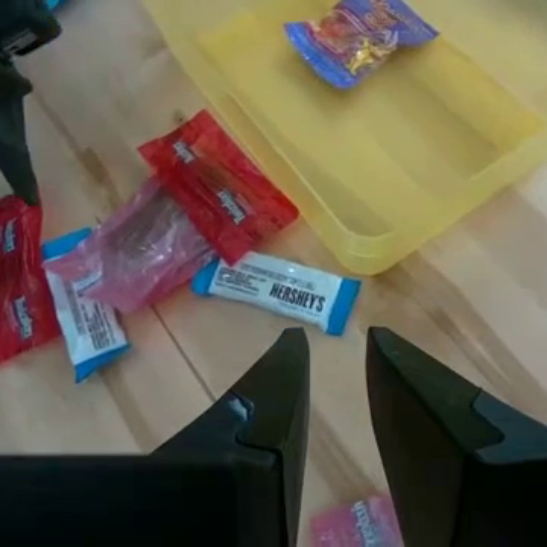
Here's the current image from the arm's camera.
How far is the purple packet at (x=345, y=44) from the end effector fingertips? 287mm
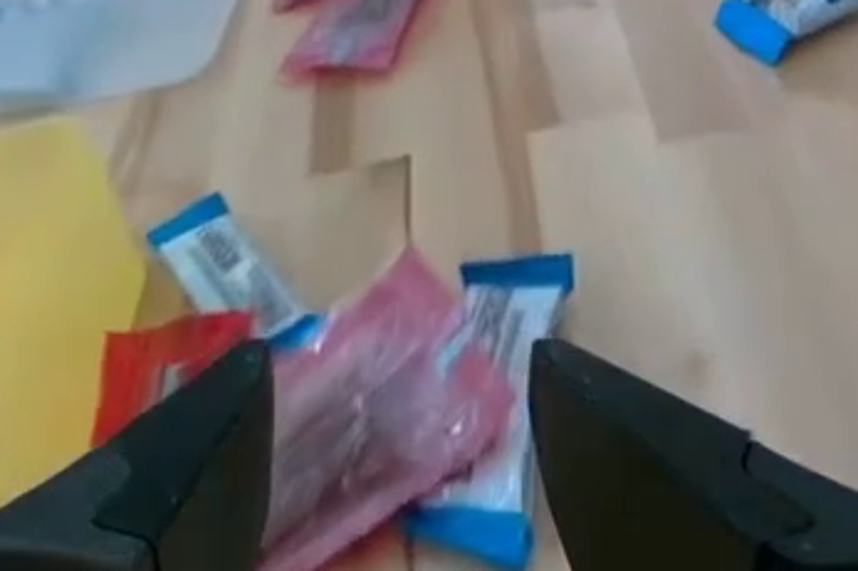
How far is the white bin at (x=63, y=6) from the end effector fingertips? 326mm
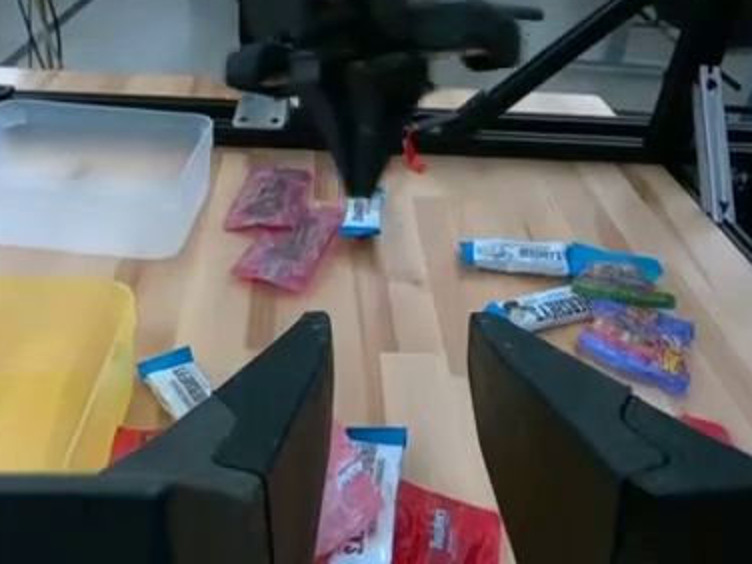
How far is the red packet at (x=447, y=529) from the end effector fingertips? 244mm
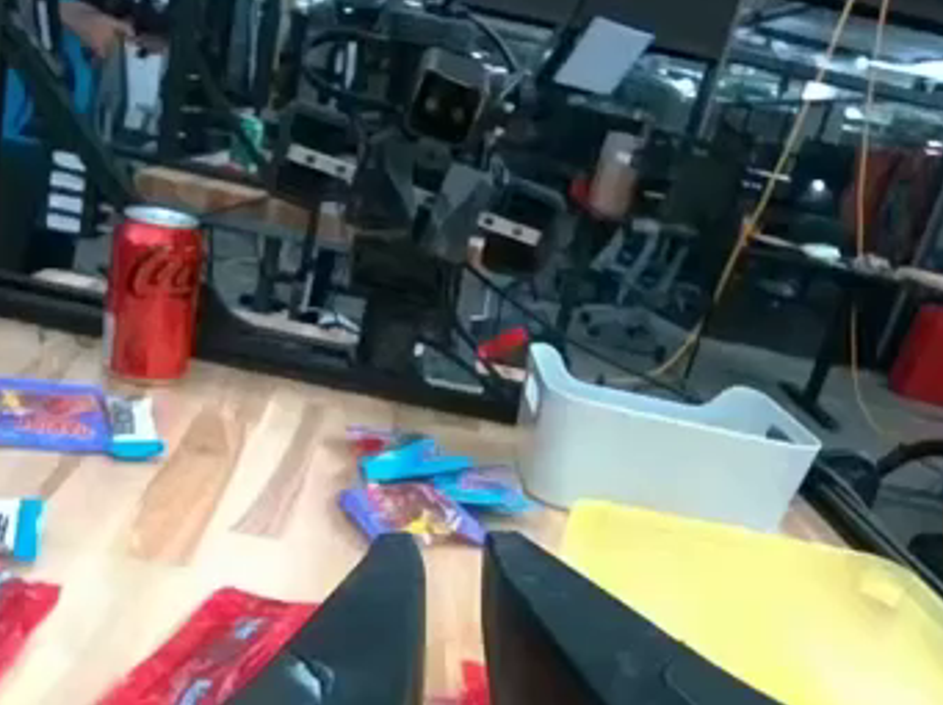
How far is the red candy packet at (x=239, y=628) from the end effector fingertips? 310mm
